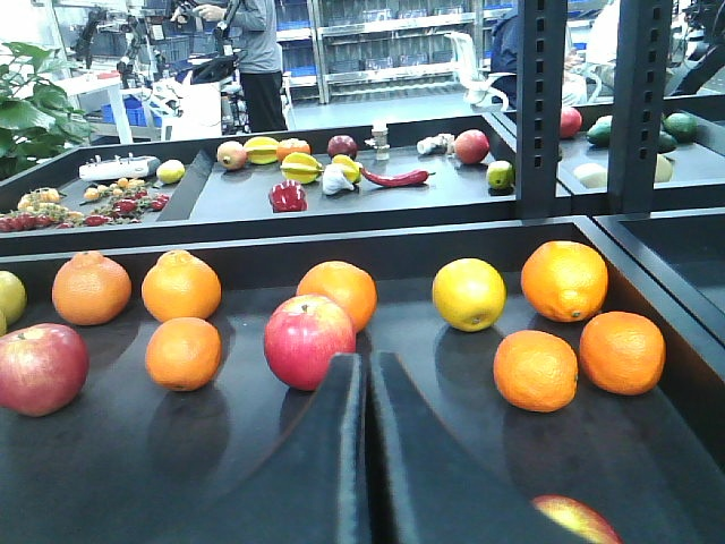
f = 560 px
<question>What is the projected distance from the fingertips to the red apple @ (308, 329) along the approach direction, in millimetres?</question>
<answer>387</answer>
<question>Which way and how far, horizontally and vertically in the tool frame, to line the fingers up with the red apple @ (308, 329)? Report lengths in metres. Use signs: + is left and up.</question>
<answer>[0.047, -0.191]</answer>
